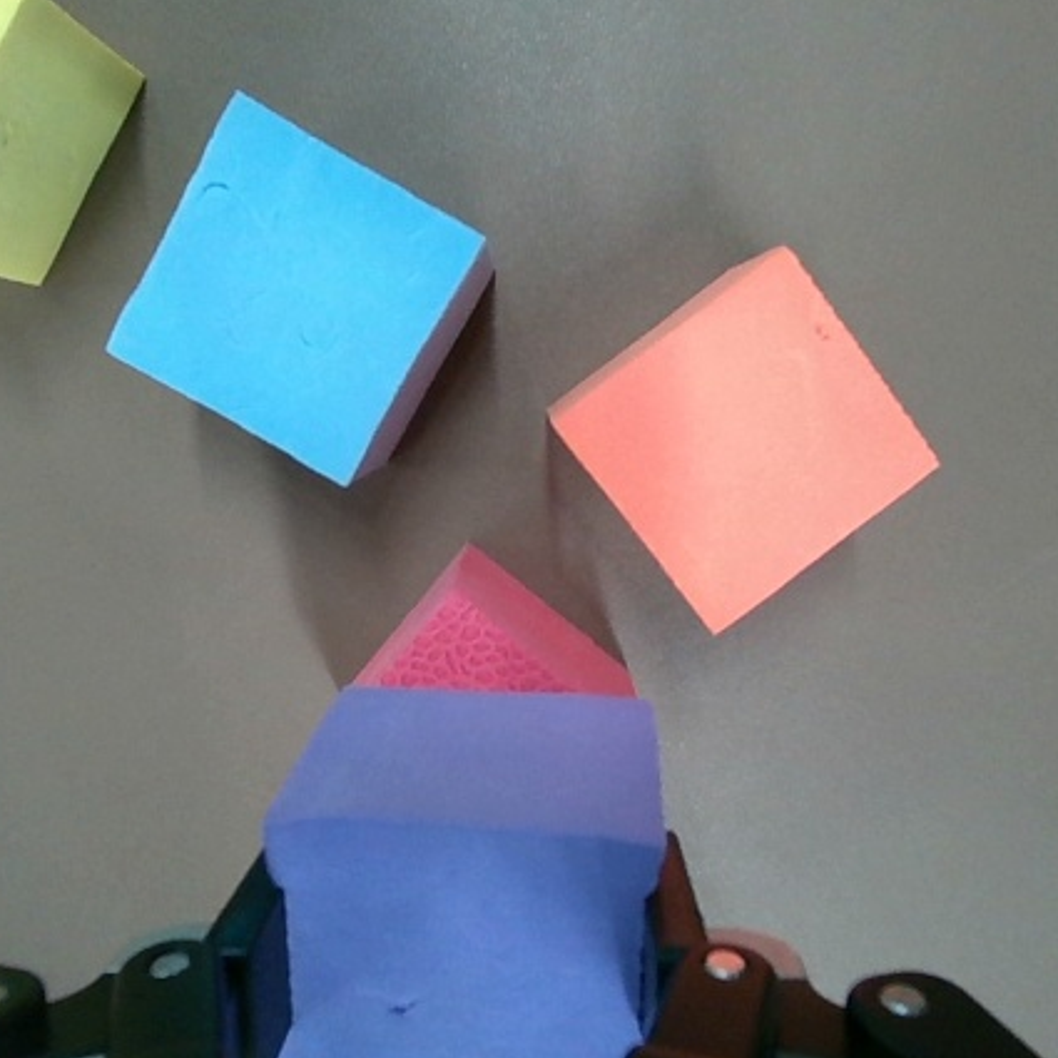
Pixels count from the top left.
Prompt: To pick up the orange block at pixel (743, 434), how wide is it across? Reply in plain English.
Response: The real width of the orange block at pixel (743, 434) is roughly 61 mm.

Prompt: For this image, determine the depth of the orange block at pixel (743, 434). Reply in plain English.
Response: The camera is separated from the orange block at pixel (743, 434) by 207 mm.

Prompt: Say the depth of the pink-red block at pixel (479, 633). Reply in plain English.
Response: The distance from the camera to the pink-red block at pixel (479, 633) is 213 mm.

